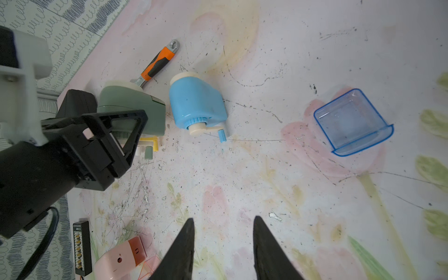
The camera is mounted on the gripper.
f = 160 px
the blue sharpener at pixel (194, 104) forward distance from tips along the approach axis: 14.3 cm
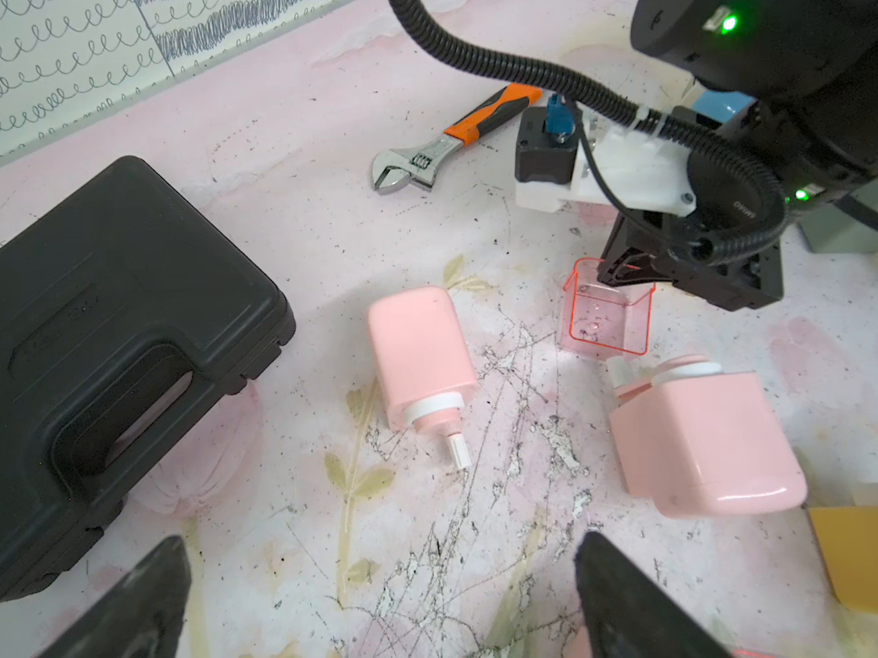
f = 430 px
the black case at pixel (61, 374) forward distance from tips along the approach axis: 15.8 cm
